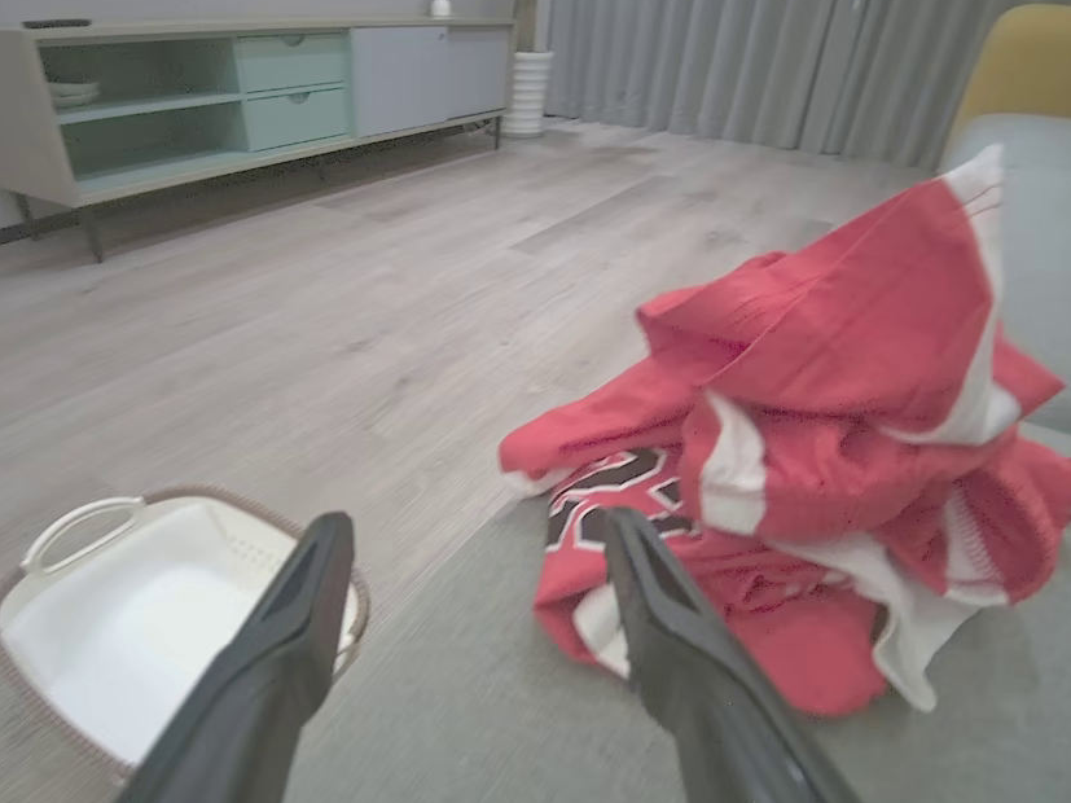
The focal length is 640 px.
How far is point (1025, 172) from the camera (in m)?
1.113
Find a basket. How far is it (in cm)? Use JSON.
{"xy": [139, 614], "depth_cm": 59.8}
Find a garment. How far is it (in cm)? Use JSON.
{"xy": [811, 461], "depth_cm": 19.7}
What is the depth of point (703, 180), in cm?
252.9
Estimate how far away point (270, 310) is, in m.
1.388
